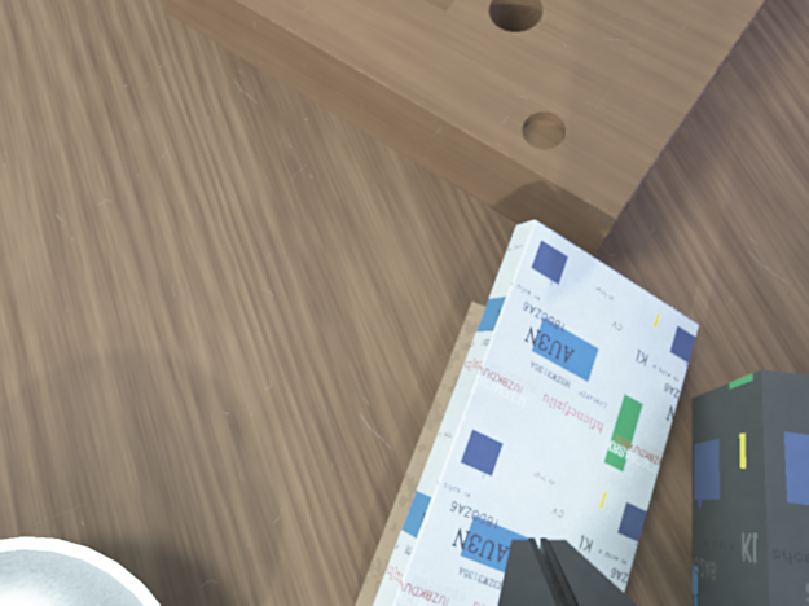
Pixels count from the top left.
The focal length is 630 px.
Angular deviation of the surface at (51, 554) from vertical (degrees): 25
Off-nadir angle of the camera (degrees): 17
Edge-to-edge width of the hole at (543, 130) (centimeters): 1.4
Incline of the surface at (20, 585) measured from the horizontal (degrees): 47
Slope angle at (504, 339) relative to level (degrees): 31
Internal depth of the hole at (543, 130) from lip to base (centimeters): 0.5
